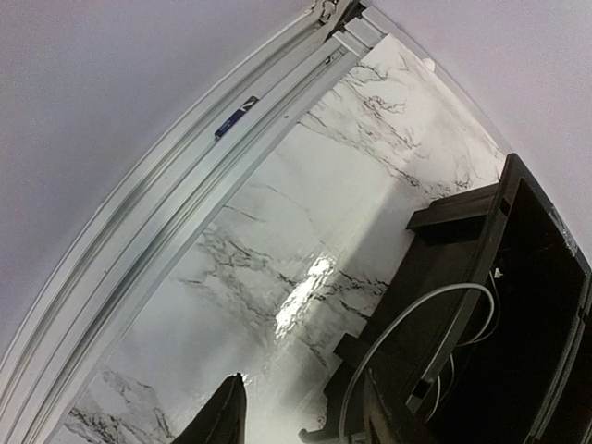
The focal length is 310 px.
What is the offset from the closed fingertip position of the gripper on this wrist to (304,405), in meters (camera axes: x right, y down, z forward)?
(0.001, 0.054, 0.076)

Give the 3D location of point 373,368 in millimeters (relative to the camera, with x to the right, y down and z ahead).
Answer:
(35, 68, 139)

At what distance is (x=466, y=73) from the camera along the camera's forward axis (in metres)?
0.240

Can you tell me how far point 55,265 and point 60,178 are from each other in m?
0.080

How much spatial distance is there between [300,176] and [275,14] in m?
0.137

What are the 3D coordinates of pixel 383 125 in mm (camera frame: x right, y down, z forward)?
(57, -71, 204)

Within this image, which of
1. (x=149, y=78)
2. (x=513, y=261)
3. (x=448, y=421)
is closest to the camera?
(x=149, y=78)

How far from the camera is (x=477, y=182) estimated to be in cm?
22.5

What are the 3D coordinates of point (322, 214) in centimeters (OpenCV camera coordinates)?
(1.2, -0.8, 18.5)

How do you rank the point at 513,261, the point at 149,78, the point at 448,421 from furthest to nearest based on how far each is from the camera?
the point at 513,261 > the point at 448,421 > the point at 149,78

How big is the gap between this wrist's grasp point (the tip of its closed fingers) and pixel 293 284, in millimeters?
85

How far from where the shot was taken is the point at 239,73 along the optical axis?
219 mm

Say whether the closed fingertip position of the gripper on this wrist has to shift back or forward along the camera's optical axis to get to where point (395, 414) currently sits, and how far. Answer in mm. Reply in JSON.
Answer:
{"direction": "back", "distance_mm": 27}

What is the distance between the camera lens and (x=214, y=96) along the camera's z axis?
21.0cm

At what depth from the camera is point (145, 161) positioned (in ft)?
0.621

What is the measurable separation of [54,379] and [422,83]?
33.7 centimetres

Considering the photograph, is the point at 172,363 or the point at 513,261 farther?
the point at 513,261

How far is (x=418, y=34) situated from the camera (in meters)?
0.239

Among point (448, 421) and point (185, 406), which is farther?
point (448, 421)

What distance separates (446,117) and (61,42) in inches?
9.89

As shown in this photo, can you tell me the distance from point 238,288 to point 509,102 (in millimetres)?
280

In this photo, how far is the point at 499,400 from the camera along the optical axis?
0.491ft

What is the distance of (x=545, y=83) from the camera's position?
18.8cm

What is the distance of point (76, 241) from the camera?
0.171 meters

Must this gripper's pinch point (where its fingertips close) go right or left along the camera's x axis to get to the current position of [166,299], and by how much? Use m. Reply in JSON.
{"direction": "left", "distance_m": 0.074}

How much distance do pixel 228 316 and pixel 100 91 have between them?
0.430 feet

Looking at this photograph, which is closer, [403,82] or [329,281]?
[329,281]
